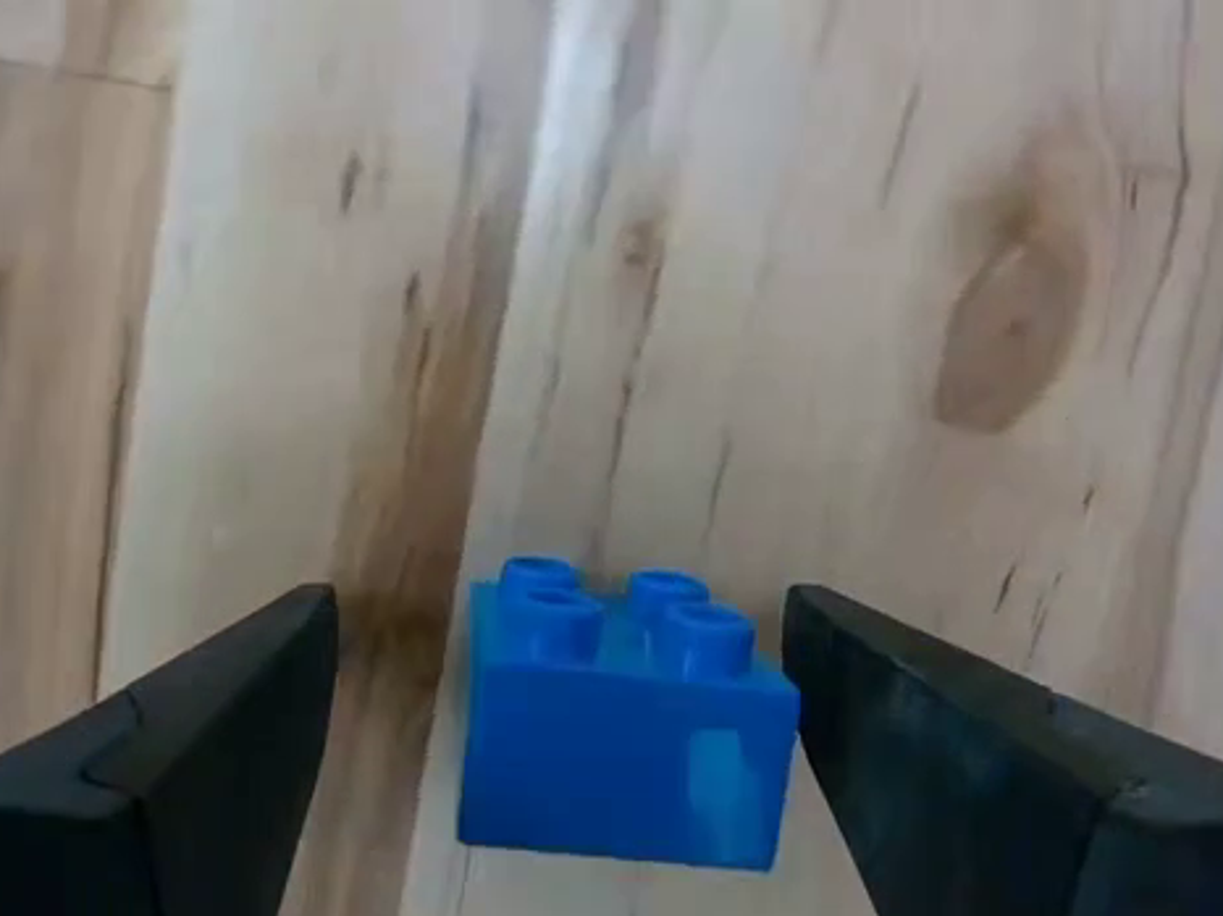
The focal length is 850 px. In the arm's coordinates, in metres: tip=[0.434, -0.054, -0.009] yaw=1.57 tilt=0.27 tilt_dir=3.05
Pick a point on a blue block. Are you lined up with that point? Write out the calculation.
Blue block: pixel (633, 717)
Spot straight below the gripper: (569, 628)
Gap right in the image: about 0.002 m
Gap up in the image: about 0.001 m
Image right, in the arm's axes = (cos(yaw), sin(yaw)) = (cos(1.57), sin(1.57)) = (0.001, 1.000)
Image up, in the arm's axes = (-sin(yaw), cos(yaw)) = (-1.000, 0.001)
Move = gap right * image right + gap up * image up = 0.002 * (0.001, 1.000) + 0.001 * (-1.000, 0.001) = (-0.001, 0.002) m
New position = tip + move = (0.434, -0.054) + (-0.001, 0.002) = (0.433, -0.052) m
Length of the move = sqrt((-0.001)^2 + 0.002^2) = 0.002 m
Lined up (within 0.02 m)? 0.002 < 0.02, so yes
